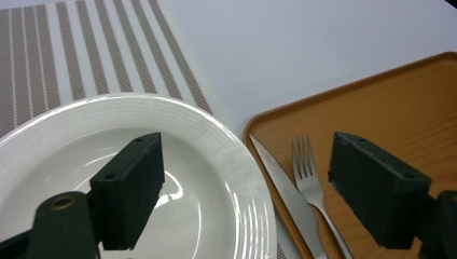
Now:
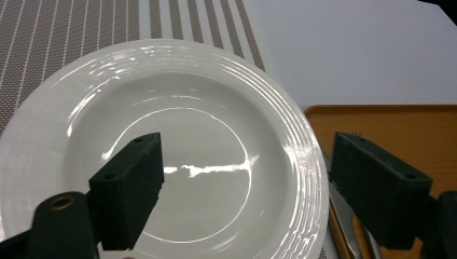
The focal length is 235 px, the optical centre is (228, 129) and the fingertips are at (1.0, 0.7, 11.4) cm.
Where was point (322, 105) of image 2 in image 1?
[268, 111]
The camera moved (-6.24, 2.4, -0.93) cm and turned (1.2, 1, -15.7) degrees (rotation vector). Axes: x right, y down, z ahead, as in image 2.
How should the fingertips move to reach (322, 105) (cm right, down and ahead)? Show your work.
Same point in image 1: (268, 111)
Lens distortion: small
With the camera's turn undone = (268, 111) rotated by (-1.2, -1, 15.7) degrees = (267, 127)
Disparity in x = 267 - 322 = -55 px
Pixels from centre = 267 - 228 = 39 px
Depth = (focal length * move right - pixels from centre * move ahead) / disparity = (235 * (-6.24) - 39 * (-0.93)) / (-55) = (-1466.4 - (-36.27)) / (-55) = -1430.13 / (-55) = 26.0 cm
Right of the camera = (x - centre x) * depth / focal length = (322 - 228) * 26.0 / 235 = 10.4 cm
Down from the camera = (y - centre y) * depth / focal length = (105 - 129) * 26.0 / 235 = -2.7 cm
Offset = (right, down, depth) - fingertips = (10.4, -2.7, 26.0) - (1.0, 0.7, 11.4) = (9.4, -3.4, 14.6) cm
Between the fingers? no
